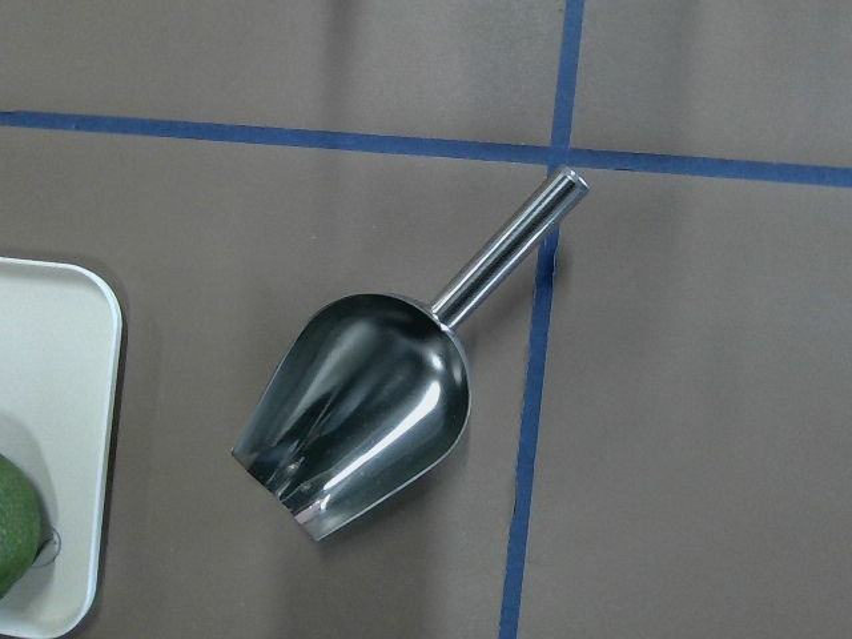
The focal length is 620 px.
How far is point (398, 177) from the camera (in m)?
0.348
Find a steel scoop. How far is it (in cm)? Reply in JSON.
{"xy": [365, 405], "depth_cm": 32.4}
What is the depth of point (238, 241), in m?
0.359
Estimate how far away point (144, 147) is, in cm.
36.5
